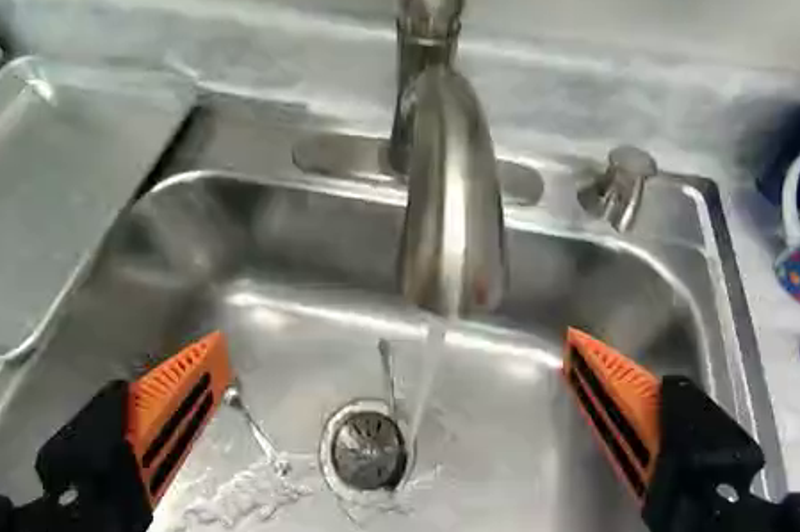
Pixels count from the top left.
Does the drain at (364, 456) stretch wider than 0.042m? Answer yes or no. yes
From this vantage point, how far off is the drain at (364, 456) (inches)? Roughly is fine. Maybe 20in.
